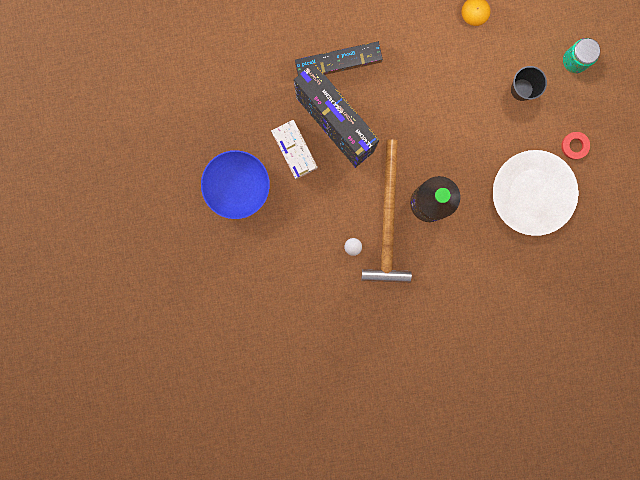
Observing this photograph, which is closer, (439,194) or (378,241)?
(439,194)

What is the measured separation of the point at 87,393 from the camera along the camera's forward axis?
282.1cm

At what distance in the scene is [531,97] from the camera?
278.0cm

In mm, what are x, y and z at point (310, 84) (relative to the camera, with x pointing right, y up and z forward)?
(-19, 316, 2546)

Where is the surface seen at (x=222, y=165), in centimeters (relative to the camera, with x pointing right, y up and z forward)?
(-22.0, 16.8, 281.9)

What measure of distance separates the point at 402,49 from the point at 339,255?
1.601ft

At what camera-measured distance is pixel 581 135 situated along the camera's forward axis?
2.81 m

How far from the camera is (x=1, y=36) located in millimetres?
2837

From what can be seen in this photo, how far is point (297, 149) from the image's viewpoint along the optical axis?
9.135 feet

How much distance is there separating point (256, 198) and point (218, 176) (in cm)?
10.0

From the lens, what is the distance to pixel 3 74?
283.6 centimetres

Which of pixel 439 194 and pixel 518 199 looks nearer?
pixel 439 194

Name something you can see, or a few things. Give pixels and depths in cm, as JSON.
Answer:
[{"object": "box", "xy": [343, 59], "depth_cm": 279.6}, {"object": "bowl", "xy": [235, 184], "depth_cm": 282.6}]

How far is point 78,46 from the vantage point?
111.69 inches

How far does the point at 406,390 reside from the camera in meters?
2.82

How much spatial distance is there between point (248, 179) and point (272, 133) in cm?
11.8

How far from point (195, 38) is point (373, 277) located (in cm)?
67.5
